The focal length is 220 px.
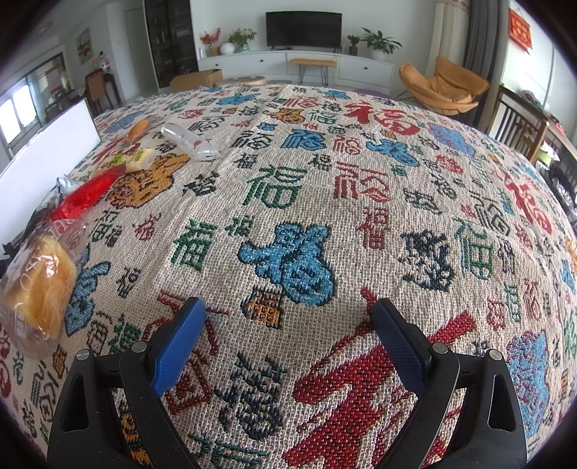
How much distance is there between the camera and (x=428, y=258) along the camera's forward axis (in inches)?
5.09

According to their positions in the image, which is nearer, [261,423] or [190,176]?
[261,423]

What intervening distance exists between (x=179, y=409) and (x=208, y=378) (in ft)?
0.081

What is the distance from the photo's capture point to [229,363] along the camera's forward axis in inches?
3.71

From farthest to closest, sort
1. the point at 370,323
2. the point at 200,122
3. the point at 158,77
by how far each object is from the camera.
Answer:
the point at 158,77, the point at 200,122, the point at 370,323

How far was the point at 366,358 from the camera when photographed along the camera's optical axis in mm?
95

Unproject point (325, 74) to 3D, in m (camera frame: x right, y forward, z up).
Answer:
(0.408, 1.976, 1.759)

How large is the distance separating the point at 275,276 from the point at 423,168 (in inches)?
7.34

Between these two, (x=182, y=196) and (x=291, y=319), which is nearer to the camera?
(x=291, y=319)

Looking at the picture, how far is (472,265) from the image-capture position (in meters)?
0.124

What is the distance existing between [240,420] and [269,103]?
357 mm

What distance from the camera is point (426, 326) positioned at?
0.101 meters

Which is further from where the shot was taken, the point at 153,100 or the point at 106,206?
the point at 153,100

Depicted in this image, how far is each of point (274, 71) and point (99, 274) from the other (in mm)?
2737

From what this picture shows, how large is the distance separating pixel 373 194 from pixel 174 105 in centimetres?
41.7

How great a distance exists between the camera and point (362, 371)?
9.1cm

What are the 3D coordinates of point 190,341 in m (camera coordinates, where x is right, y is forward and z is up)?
(-0.044, 0.085, -0.048)

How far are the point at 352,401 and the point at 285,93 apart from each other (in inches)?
16.11

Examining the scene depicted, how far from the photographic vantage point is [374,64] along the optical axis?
69.22 inches

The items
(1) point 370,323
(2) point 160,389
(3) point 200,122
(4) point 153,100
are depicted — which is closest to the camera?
(2) point 160,389

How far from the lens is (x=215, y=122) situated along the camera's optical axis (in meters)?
0.265

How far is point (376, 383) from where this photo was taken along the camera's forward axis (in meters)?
0.087

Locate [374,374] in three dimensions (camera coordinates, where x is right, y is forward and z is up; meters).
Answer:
(0.043, 0.089, -0.069)
